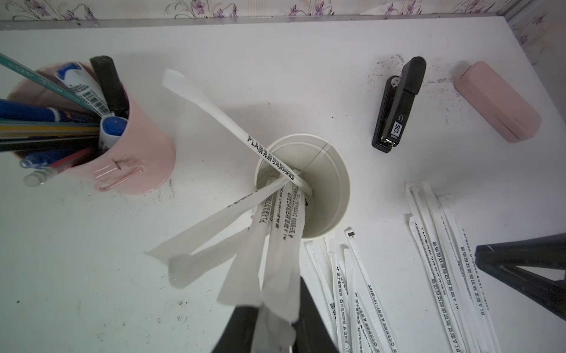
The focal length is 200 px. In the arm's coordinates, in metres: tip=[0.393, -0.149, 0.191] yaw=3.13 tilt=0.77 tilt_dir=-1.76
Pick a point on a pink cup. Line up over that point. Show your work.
Pink cup: pixel (132, 168)
Where the gripper would land: (279, 286)
Error right in the image ≈ -0.130 m
Error up in the image ≈ 0.082 m
Image right, in the arm's axes = (cos(yaw), sin(yaw)) = (cos(3.13), sin(3.13)) = (-1.000, 0.012)
Image up, in the arm's axes = (-sin(yaw), cos(yaw)) = (-0.012, -1.000)
Move = error right * image right + error up * image up = -0.130 * (-1.000, 0.012) + 0.082 * (-0.012, -1.000) = (0.129, -0.084) m
Target = tip + move = (0.393, -0.149) + (0.129, -0.084) = (0.522, -0.233) m
Length of the move = sqrt(0.129^2 + (-0.084)^2) = 0.154 m
Lined up before the move (within 0.02 m)? 0.154 >= 0.02, so no
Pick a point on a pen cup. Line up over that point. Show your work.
Pen cup: pixel (297, 148)
Where the gripper would land: (279, 286)
Error right in the image ≈ 0.034 m
Error up in the image ≈ 0.105 m
Image right, in the arm's axes = (cos(yaw), sin(yaw)) = (cos(3.13), sin(3.13)) = (-1.000, 0.012)
Image up, in the arm's axes = (-sin(yaw), cos(yaw)) = (-0.012, -1.000)
Move = error right * image right + error up * image up = 0.034 * (-1.000, 0.012) + 0.105 * (-0.012, -1.000) = (-0.035, -0.105) m
Target = tip + move = (0.393, -0.149) + (-0.035, -0.105) = (0.358, -0.254) m
Length of the move = sqrt((-0.035)^2 + (-0.105)^2) = 0.111 m
Lined up before the move (within 0.02 m)? 0.111 >= 0.02, so no
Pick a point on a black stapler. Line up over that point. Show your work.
Black stapler: pixel (401, 86)
Where the gripper would land: (279, 286)
Error right in the image ≈ 0.227 m
Error up in the image ≈ 0.244 m
Image right, in the arm's axes = (cos(yaw), sin(yaw)) = (cos(3.13), sin(3.13)) = (-1.000, 0.012)
Image up, in the arm's axes = (-sin(yaw), cos(yaw)) = (-0.012, -1.000)
Move = error right * image right + error up * image up = 0.227 * (-1.000, 0.012) + 0.244 * (-0.012, -1.000) = (-0.230, -0.241) m
Target = tip + move = (0.393, -0.149) + (-0.230, -0.241) = (0.163, -0.390) m
Length of the move = sqrt((-0.230)^2 + (-0.241)^2) = 0.333 m
Lined up before the move (within 0.02 m)? 0.333 >= 0.02, so no
